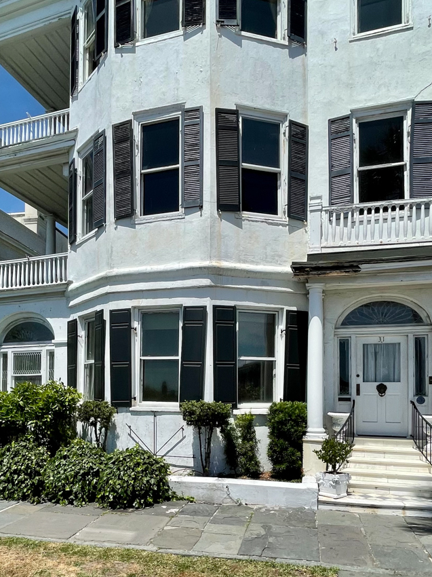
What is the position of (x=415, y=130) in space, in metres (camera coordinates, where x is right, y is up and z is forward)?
(3.91, 3.10, 12.11)

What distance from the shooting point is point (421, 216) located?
11610mm

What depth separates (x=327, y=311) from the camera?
40.9 feet

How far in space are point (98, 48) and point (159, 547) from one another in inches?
409

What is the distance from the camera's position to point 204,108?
469 inches

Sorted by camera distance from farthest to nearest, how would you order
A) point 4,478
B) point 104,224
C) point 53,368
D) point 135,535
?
point 53,368 → point 104,224 → point 4,478 → point 135,535

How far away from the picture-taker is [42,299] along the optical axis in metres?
15.2

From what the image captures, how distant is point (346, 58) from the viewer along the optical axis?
12.7 metres

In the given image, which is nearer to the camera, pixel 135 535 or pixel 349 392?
pixel 135 535

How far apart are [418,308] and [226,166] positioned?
4557 mm

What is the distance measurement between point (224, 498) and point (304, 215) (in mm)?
5701

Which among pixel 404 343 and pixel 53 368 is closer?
pixel 404 343

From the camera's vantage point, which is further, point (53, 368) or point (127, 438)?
point (53, 368)

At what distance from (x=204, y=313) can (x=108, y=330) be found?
2.13 meters

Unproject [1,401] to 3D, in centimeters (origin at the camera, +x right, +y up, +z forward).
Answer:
(-451, -236, 1291)

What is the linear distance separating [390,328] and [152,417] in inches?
192

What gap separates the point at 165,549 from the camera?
319 inches

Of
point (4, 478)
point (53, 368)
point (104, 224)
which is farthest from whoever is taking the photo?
point (53, 368)

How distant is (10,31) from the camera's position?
623 inches

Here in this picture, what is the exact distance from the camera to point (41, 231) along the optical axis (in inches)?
1147

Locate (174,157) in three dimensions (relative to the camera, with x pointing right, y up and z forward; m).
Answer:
(-0.84, 2.66, 12.31)

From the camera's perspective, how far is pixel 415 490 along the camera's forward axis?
1064 centimetres

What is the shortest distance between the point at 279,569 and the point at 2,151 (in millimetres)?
12436
